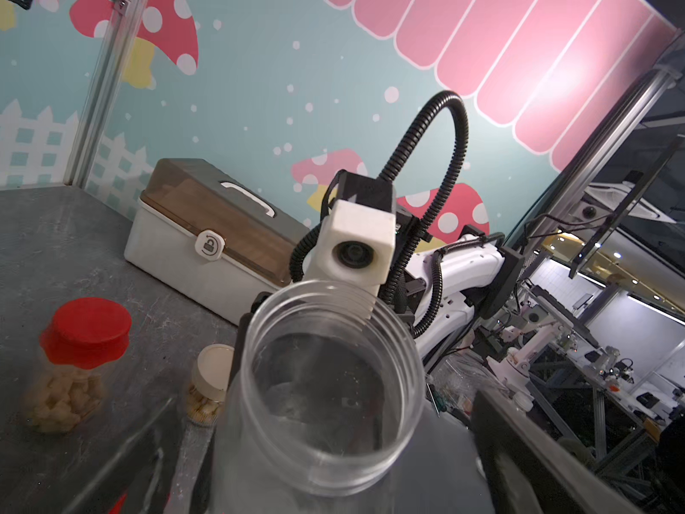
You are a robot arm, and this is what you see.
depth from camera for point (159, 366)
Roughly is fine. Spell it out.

Forty-two centimetres.

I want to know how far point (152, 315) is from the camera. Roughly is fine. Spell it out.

Forty-nine centimetres.

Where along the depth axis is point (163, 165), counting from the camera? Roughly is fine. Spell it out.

Fifty-one centimetres.

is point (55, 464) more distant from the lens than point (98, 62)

No.

